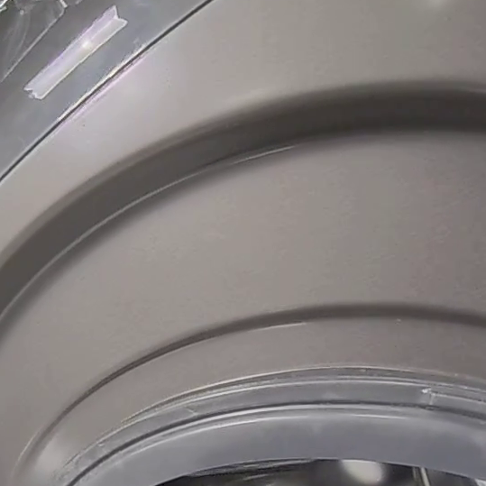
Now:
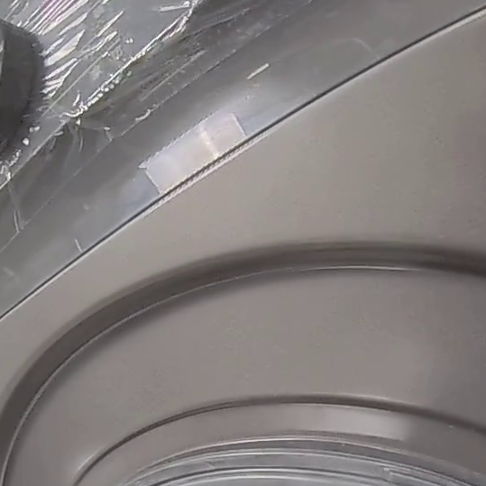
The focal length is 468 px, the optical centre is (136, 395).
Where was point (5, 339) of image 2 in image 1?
out of view
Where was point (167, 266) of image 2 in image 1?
[131, 151]
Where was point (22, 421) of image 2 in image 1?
out of view
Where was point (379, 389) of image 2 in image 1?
[407, 288]
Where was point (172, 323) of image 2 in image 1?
[138, 231]
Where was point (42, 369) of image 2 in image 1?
out of view
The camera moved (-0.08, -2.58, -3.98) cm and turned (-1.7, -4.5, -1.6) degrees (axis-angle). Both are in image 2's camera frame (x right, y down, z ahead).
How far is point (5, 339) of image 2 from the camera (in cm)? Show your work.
Same point in image 1: out of view, so can't triangulate
Estimated depth ~ 21.6 cm
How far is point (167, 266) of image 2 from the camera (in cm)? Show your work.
Same point in image 1: (131, 151)
Lens distortion: too large to triangulate
Estimated depth ~ 15.6 cm
